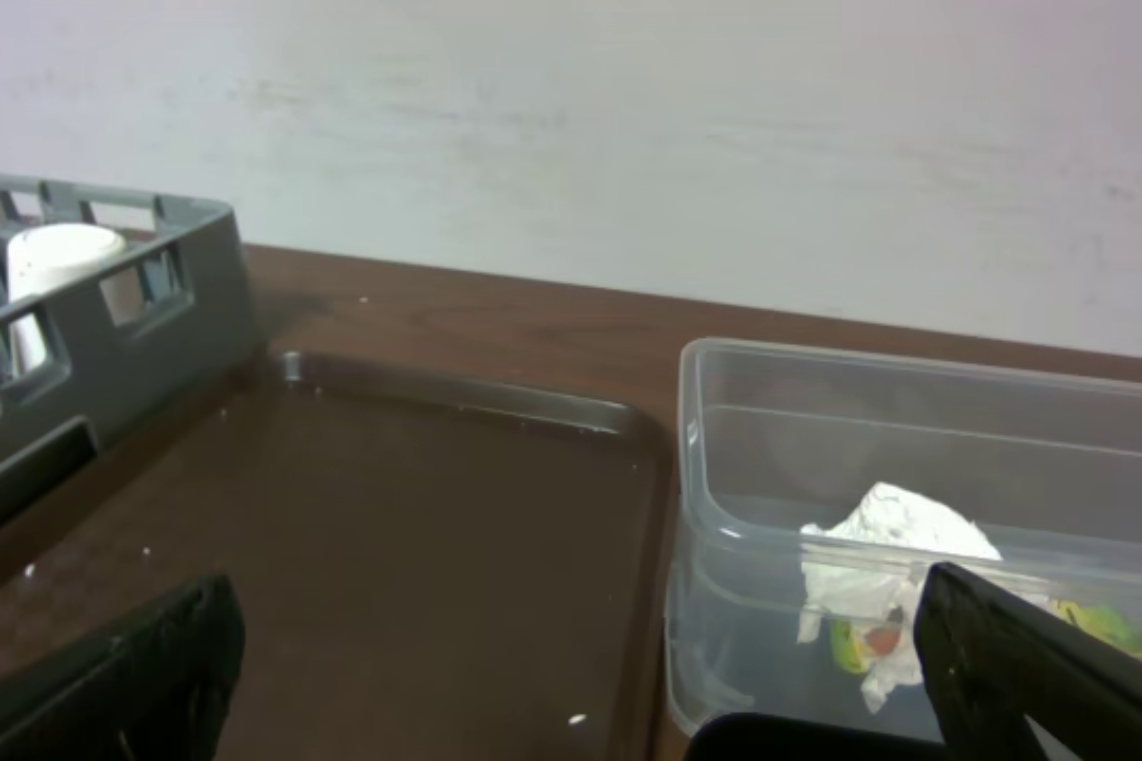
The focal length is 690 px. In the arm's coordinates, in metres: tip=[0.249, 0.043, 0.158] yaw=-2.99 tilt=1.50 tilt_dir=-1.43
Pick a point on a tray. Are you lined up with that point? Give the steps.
Tray: at (428, 510)
Going straight down, the gripper lands: below the picture
Error right in the picture: about -0.068 m
Error up in the picture: about 0.212 m
Picture right, in the arm's axes = (cos(yaw), sin(yaw)) = (cos(-2.99), sin(-2.99)) = (-0.989, -0.151)
Picture up, in the arm's axes = (-sin(yaw), cos(yaw)) = (0.151, -0.989)
Move = error right * picture right + error up * picture up = -0.068 * (-0.989, -0.151) + 0.212 * (0.151, -0.989) = (0.099, -0.199) m
Goal = tip + move = (0.249, 0.043) + (0.099, -0.199) = (0.348, -0.156) m
Length of the move = sqrt(0.099^2 + (-0.199)^2) = 0.222 m
Lined up (within 0.02 m)? 0.222 >= 0.02, so no
